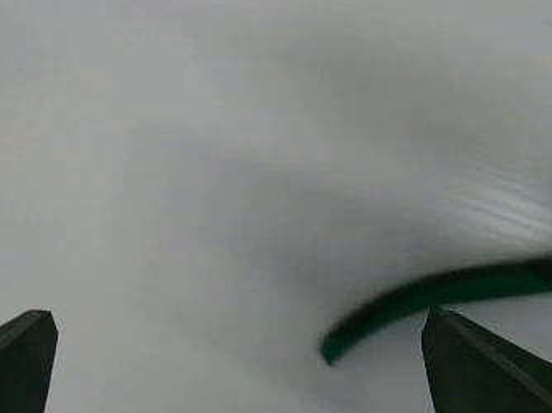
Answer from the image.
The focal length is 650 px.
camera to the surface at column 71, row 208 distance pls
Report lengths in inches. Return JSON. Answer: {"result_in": 13.1}
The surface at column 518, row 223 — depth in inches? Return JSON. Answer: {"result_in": 9.7}
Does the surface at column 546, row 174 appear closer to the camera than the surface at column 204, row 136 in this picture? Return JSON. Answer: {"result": true}
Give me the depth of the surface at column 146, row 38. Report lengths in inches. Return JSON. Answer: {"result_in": 12.3}
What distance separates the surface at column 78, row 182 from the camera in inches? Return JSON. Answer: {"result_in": 13.0}
